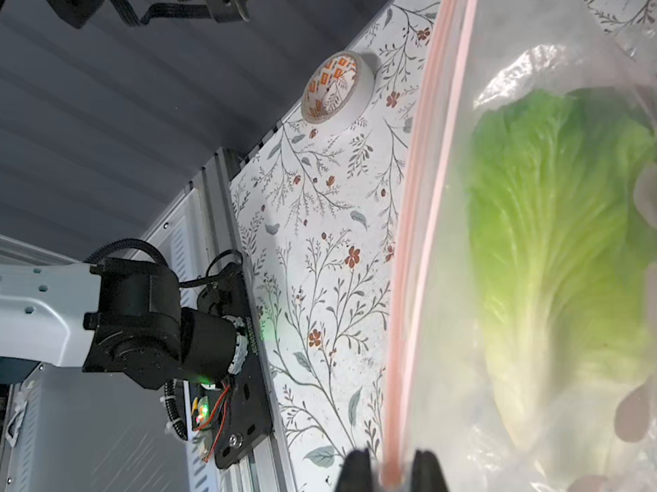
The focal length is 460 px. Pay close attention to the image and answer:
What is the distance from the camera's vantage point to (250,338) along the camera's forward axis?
49.3cm

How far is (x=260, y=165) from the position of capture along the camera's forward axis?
1.992ft

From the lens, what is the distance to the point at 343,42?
615mm

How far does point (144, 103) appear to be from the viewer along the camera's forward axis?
24.08 inches

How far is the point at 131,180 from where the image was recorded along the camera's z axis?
69.0 cm

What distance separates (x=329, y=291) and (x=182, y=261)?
0.955 ft

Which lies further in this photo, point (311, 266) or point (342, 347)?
point (311, 266)

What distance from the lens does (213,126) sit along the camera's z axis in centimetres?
65.8

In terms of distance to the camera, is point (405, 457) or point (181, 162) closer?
point (405, 457)

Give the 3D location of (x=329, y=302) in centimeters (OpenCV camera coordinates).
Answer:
(0.5, 4.8, 43.8)

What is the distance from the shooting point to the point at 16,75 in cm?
55.5

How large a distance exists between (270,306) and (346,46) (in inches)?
13.64

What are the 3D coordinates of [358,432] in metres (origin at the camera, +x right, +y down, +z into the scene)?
(0.027, 0.136, 0.370)

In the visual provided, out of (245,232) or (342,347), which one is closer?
(342,347)

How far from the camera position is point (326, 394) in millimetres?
405

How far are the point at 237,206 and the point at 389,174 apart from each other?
241 mm

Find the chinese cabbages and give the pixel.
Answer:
(563, 255)

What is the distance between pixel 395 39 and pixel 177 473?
1.597ft
